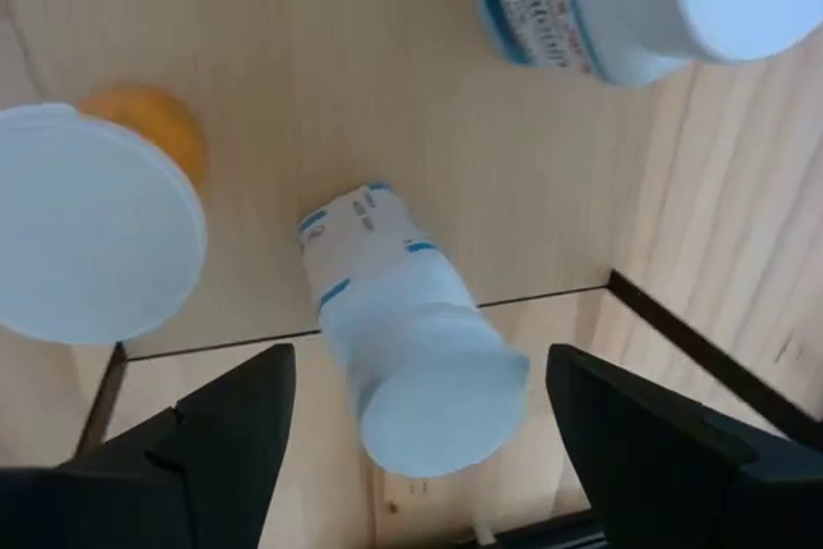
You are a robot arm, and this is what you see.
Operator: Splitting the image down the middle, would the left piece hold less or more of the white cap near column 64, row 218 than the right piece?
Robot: More.
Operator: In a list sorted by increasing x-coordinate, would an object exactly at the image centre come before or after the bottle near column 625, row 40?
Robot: Before.
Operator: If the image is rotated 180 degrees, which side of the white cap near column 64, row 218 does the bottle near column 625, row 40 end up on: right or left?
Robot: Left.
